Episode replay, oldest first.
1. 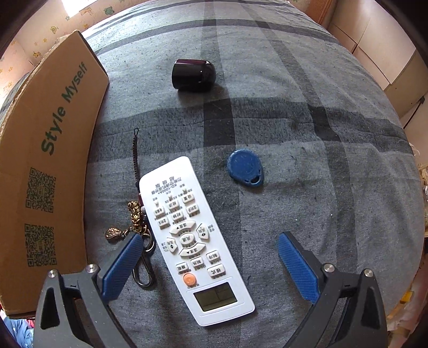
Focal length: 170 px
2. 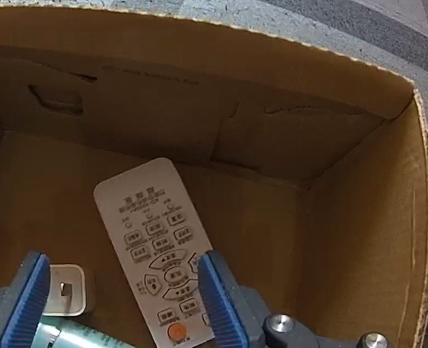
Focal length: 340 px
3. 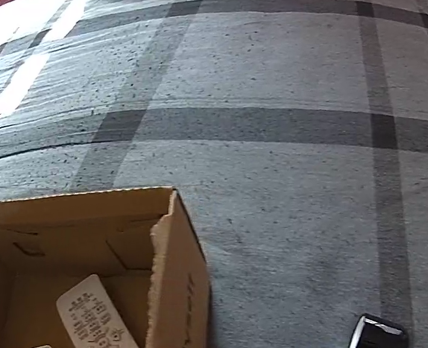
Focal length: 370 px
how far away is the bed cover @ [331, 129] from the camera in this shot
roughly 388 millimetres
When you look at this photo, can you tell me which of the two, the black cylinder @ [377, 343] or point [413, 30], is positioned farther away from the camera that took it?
point [413, 30]
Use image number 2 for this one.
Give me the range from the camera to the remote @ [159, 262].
roughly 165 millimetres
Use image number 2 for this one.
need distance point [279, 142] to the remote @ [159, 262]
roughly 84 millimetres
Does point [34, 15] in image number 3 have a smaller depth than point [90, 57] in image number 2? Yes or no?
no
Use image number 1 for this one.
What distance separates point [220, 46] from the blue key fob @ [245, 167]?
roughly 207 millimetres
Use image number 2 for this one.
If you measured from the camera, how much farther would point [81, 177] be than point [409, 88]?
roughly 82 millimetres
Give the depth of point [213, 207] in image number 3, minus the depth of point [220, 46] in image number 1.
162 millimetres
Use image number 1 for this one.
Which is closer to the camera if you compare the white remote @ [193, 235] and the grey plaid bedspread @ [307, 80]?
the white remote
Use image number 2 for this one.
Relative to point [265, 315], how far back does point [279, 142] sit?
roughly 80 millimetres
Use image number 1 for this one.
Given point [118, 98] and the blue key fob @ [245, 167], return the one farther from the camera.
point [118, 98]
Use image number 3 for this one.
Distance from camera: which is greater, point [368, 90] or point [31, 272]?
point [368, 90]
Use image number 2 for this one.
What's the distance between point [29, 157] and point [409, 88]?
roughly 209 millimetres
